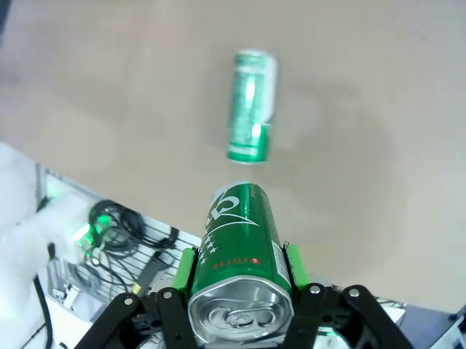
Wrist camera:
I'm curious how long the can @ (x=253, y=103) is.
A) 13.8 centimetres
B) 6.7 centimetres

A

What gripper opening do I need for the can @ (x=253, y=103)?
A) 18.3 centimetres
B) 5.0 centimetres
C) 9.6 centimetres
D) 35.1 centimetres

B

